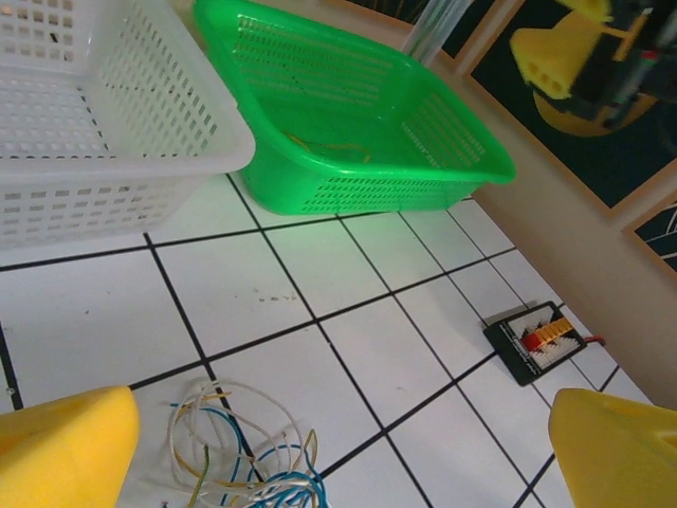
Prompt: Which is further off, point column 21, row 28 or point column 248, row 47?
A: point column 21, row 28
B: point column 248, row 47
Response: B

Prompt: Give me the range from the camera to the white basket @ column 107, row 127.
A: 76 cm
B: 52 cm
C: 36 cm
Response: C

Prompt: How long would a straight line from point column 534, row 15 to the white basket @ column 107, row 127 be?
A: 90 cm
B: 60 cm
Response: B

